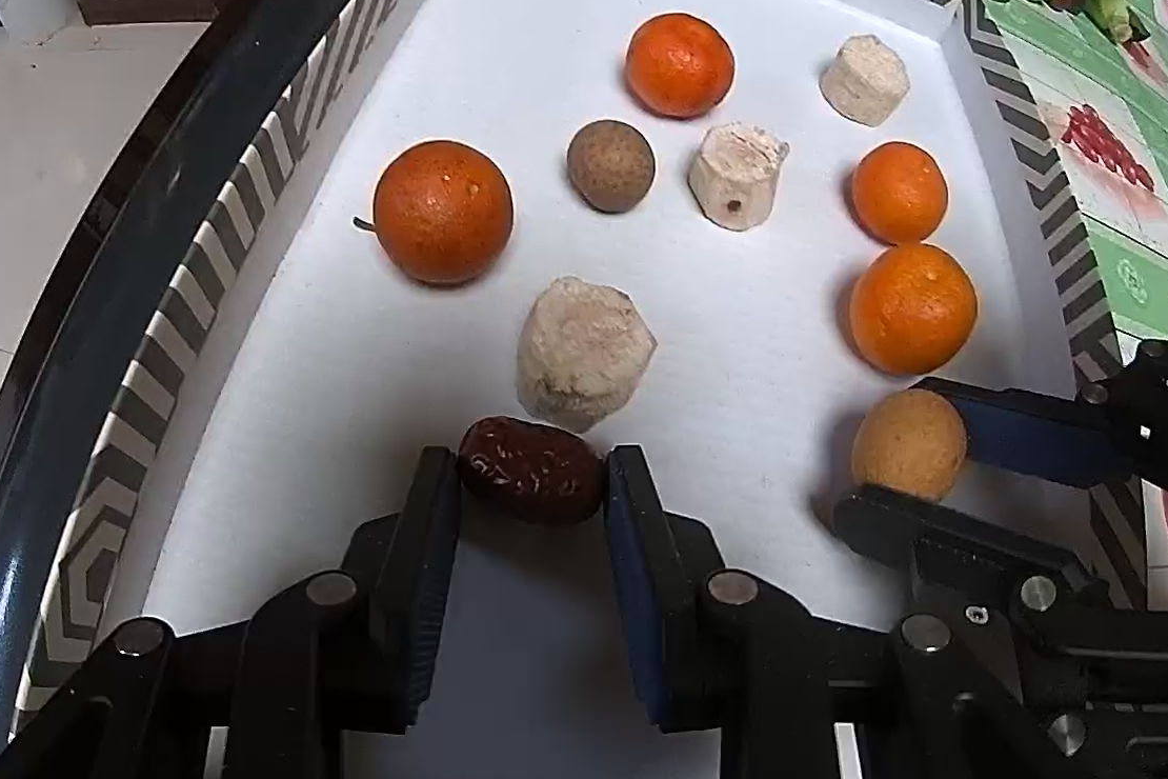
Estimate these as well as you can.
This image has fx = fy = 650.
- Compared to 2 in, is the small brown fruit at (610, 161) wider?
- No
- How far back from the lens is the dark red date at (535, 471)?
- 4.5 in
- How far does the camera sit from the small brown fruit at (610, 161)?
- 6.0 in
